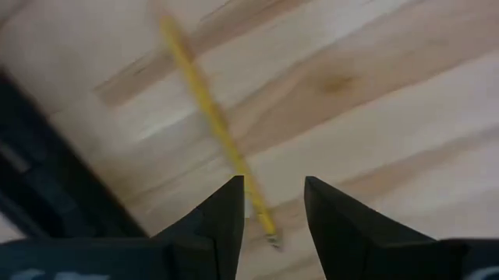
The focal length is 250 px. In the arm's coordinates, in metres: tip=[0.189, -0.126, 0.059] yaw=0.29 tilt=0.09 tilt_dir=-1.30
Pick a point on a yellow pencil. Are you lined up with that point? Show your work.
Yellow pencil: at (204, 105)
Going straight down, the gripper lands at: (266, 125)
Error right in the picture ≈ -0.042 m
Error up in the picture ≈ 0.014 m
Picture right, in the arm's axes = (cos(yaw), sin(yaw)) = (cos(0.29), sin(0.29)) = (0.958, 0.286)
Picture up, in the arm's axes = (-sin(yaw), cos(yaw)) = (-0.286, 0.958)
Move = error right × picture right + error up × picture up = -0.042 × (0.958, 0.286) + 0.014 × (-0.286, 0.958) = (-0.044, 0.001) m
Target = tip + move = (0.189, -0.126) + (-0.044, 0.001) = (0.145, -0.125) m
Distance to move = √((-0.044)² + 0.001²) = 0.044 m
Lined up (within 0.02 m)? 0.044 ≥ 0.02, so no
